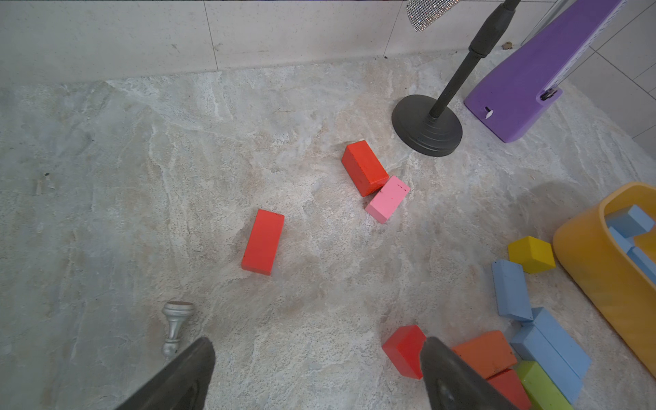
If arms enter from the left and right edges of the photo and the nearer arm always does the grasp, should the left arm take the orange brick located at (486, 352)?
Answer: No.
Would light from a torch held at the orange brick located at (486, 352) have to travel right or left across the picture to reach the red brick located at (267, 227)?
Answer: Left.
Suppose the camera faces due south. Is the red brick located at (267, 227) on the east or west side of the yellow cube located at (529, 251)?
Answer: East.
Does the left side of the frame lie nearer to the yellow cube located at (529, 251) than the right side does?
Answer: No.
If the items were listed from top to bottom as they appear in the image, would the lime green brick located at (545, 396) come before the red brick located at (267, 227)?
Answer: No.
